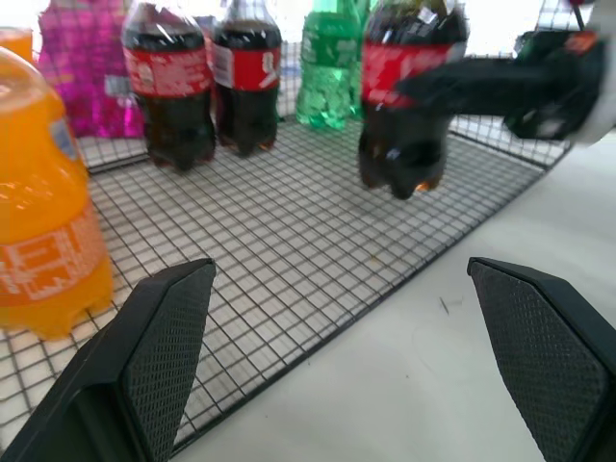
The distance from the camera to the point at (135, 223) is 28 centimetres.
A string stretched from the point at (175, 283) to the point at (273, 409) would measure 12 centimetres.
Looking through the camera, the bottle located at (410, 107) is about 21 centimetres away.
In the depth comparison of the point at (133, 372) and the point at (211, 126), the closer one is the point at (133, 372).
Comparing how far the point at (342, 114) and the point at (175, 283) are from the camera, the farther is the point at (342, 114).
Seen from the camera, the point at (44, 311) lies at a depth of 18 centimetres.
The camera is separated from the point at (273, 409) by 17 centimetres.
